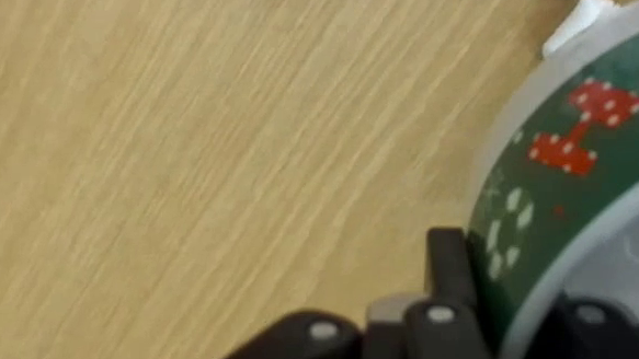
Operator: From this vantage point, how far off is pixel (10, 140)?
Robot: Maybe 35.9 cm.
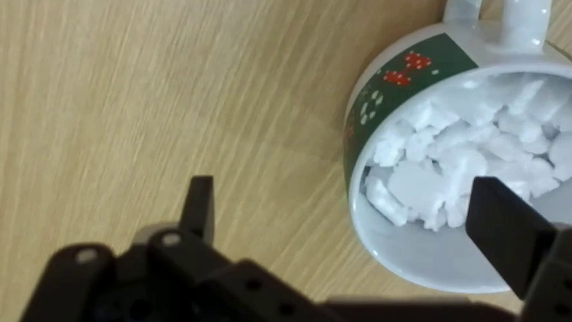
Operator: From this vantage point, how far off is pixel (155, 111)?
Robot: Maybe 28.9 cm.
